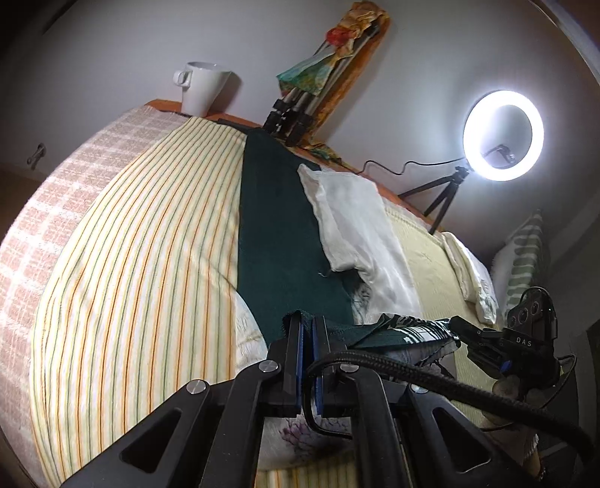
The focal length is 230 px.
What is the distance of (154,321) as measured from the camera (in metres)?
0.131

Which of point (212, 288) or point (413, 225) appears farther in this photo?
point (413, 225)

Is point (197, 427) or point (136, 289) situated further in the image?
point (136, 289)

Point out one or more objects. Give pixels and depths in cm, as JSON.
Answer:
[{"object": "bed", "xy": [131, 263], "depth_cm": 14.4}]

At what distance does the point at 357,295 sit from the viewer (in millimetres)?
240

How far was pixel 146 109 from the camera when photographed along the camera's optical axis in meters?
0.266

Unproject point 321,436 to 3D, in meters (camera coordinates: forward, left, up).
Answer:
(0.132, -0.014, -0.129)

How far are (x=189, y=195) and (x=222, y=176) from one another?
0.056 meters

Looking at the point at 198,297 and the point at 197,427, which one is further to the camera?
the point at 198,297

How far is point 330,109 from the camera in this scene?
1.175 feet

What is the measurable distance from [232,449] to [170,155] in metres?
0.297

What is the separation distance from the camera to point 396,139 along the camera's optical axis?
44.1 centimetres

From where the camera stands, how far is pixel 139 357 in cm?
11.2

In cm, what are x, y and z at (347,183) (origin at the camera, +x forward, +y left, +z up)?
(37.0, -7.6, 12.8)

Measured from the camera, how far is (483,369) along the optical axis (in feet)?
0.733

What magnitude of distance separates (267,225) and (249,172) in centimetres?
8.9

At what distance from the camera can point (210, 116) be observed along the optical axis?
0.349 metres

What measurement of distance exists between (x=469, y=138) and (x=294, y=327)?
547 millimetres
